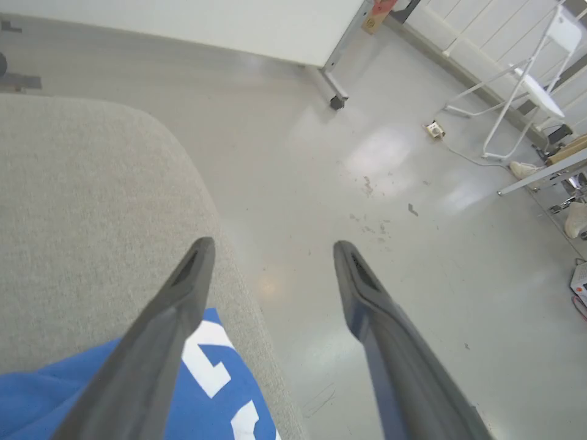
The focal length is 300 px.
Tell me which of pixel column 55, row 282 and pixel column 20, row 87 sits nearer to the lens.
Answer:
pixel column 55, row 282
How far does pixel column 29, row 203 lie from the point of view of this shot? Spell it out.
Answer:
nineteen centimetres
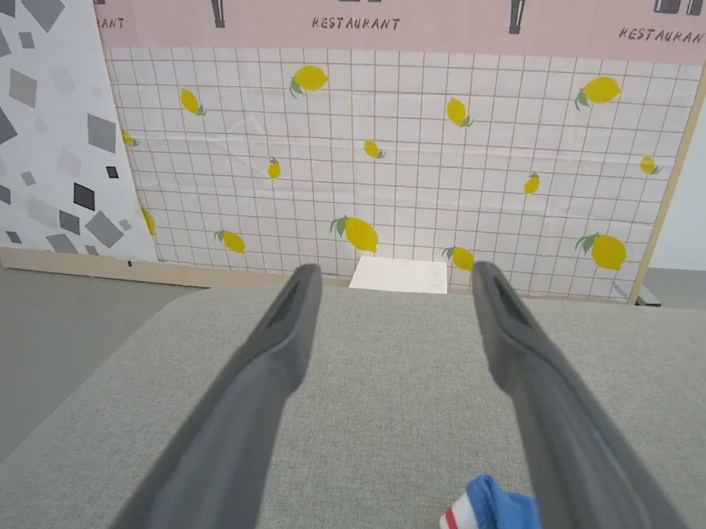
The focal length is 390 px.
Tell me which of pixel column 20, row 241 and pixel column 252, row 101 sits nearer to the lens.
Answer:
pixel column 252, row 101
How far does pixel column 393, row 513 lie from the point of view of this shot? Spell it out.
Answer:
twenty-three centimetres
